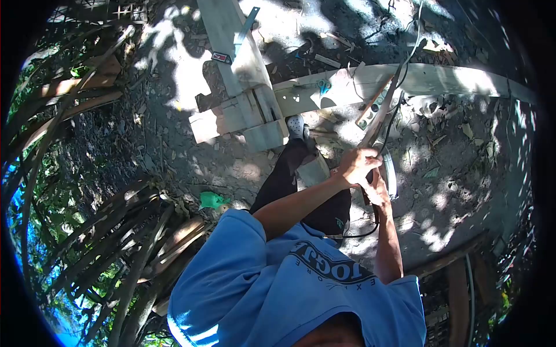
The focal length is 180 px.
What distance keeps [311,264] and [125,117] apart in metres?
2.27

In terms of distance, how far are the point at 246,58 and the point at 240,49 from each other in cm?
5.6

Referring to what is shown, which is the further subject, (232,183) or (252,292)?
(232,183)

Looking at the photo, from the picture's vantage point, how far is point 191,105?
4.135 feet

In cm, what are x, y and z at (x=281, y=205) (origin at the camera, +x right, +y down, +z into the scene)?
(1.4, 7.2, 37.5)

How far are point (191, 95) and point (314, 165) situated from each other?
1098mm

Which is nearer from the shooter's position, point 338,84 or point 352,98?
point 338,84

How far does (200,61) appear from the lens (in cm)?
107.4

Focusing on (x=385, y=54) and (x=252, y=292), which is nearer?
(x=252, y=292)

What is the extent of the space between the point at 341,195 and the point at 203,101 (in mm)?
1185

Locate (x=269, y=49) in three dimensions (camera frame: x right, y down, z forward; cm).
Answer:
(-3.4, -80.7, 96.6)

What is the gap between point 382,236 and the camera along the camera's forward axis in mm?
381

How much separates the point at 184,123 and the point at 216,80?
19.33 inches

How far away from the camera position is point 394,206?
3.971ft

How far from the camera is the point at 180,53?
3.447 ft

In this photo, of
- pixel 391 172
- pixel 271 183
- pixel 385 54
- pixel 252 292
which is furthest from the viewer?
pixel 385 54

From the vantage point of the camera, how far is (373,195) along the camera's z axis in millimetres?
421

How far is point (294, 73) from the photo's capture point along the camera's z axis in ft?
3.33

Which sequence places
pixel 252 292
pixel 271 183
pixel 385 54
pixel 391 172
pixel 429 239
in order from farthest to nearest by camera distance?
pixel 429 239 > pixel 385 54 > pixel 271 183 > pixel 391 172 > pixel 252 292

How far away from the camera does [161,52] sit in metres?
1.06

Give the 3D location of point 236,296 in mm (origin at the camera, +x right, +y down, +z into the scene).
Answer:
(-41, 135, 155)

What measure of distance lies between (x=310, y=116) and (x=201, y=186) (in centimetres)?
117.1

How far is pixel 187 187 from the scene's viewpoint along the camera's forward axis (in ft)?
5.45
